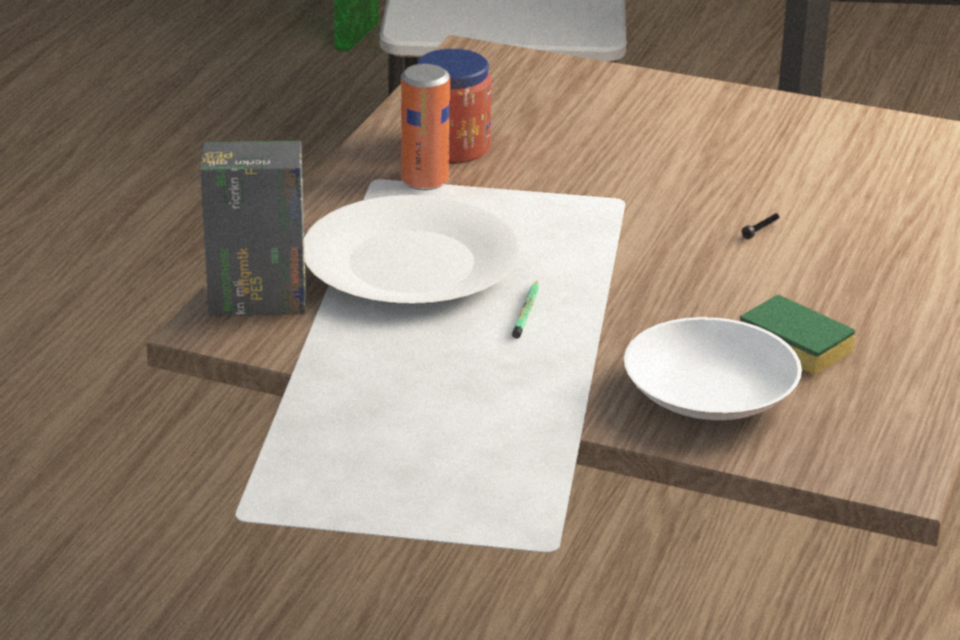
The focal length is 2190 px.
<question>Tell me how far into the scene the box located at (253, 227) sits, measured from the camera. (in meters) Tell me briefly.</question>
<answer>Maybe 2.16 m.</answer>
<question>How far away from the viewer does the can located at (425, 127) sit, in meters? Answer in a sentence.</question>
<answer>I'd estimate 2.41 m.</answer>
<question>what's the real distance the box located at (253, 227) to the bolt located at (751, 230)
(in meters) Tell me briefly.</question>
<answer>About 0.55 m, straight-line.</answer>
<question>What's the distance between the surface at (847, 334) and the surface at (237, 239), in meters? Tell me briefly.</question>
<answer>Roughly 0.61 m.</answer>
